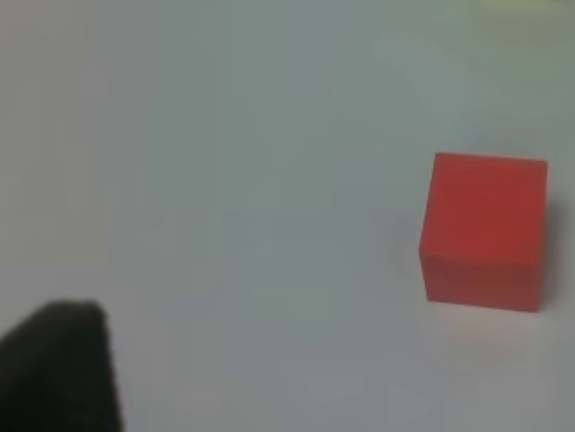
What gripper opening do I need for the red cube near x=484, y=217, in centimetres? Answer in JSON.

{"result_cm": 4.0}

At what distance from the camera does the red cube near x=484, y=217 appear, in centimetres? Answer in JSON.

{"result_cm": 35.9}

